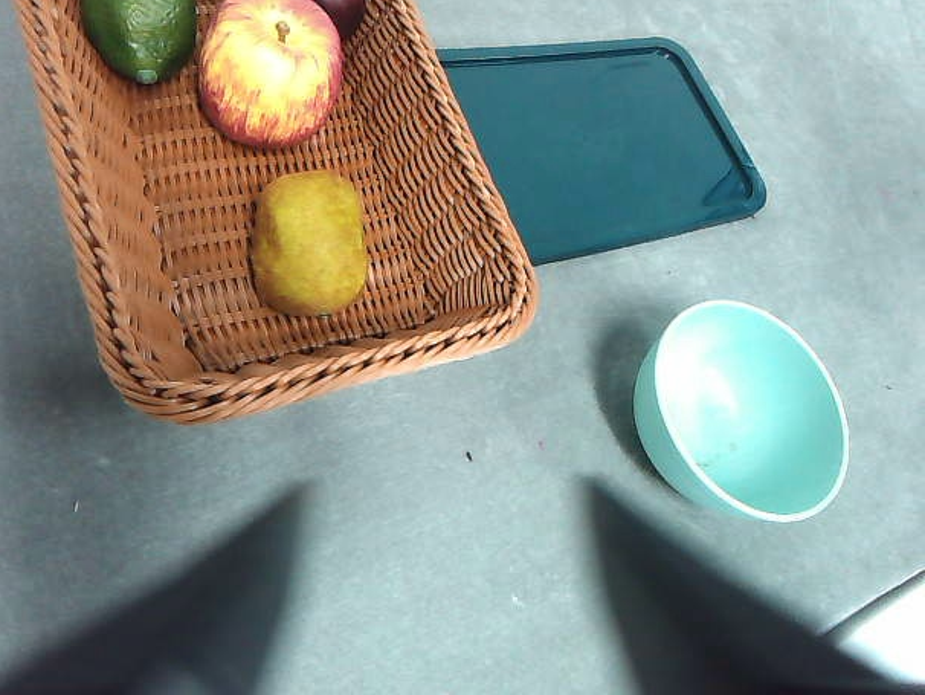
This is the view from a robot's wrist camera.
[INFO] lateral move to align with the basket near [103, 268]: left: 0.137 meters
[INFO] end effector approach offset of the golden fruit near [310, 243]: 0.204 meters
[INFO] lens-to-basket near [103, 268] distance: 0.274 meters
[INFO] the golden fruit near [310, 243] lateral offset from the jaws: left: 0.064 meters
